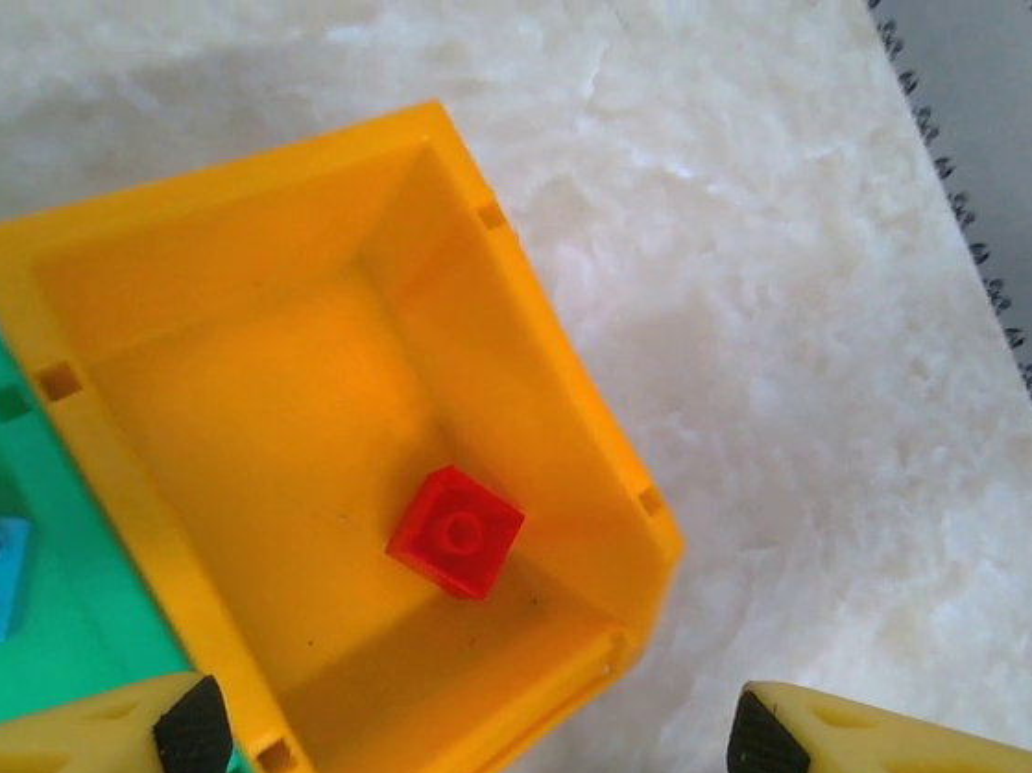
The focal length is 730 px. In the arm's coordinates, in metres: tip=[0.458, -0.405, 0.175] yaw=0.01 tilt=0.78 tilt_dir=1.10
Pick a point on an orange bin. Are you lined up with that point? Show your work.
Orange bin: pixel (540, 351)
Where the gripper would land if lowered vertically: (277, 652)
Offset right in the picture ~ 0.053 m
Offset up in the picture ~ 0.082 m
Picture right, in the arm's axes = (cos(yaw), sin(yaw)) = (cos(0.01), sin(0.01)) = (1.000, 0.010)
Picture up, in the arm's axes = (-sin(yaw), cos(yaw)) = (-0.010, 1.000)
Move = offset right * picture right + offset up * picture up = 0.053 * (1.000, 0.010) + 0.082 * (-0.010, 1.000) = (0.052, 0.083) m
Target = tip + move = (0.458, -0.405) + (0.052, 0.083) = (0.510, -0.322) m
Length of the move = sqrt(0.052**2 + 0.083**2) = 0.098 m
Lined up (within 0.02 m)? 0.098 >= 0.02, so no
